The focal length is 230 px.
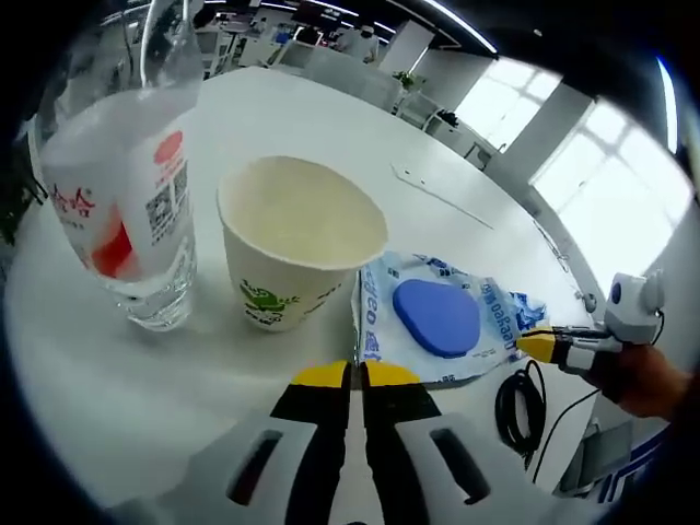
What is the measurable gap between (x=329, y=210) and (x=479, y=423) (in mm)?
213

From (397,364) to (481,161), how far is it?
127.29 inches

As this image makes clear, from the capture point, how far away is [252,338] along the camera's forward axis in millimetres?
120

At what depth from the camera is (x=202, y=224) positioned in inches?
5.73

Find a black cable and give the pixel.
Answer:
(517,408)

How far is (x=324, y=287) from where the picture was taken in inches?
3.45

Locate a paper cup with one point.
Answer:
(294, 257)

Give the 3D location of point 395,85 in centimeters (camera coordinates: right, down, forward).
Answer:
(16.9, -77.5, 79.7)

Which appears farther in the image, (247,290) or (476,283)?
(476,283)

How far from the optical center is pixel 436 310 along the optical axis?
0.189 m

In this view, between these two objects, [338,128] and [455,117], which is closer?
[338,128]

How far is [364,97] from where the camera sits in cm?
80.2

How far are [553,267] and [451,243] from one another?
84.7cm

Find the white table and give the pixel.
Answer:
(98, 373)

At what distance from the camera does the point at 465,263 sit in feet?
0.959

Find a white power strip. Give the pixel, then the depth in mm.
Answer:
(436, 194), 399 mm

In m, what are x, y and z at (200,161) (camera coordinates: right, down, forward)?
(-0.159, -0.102, 0.180)

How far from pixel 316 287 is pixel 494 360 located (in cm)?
20.6

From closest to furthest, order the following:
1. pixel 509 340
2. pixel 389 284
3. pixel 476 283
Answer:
pixel 389 284
pixel 509 340
pixel 476 283

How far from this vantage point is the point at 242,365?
0.107 meters

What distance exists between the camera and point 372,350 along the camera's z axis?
13.8 cm

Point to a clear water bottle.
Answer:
(131,218)
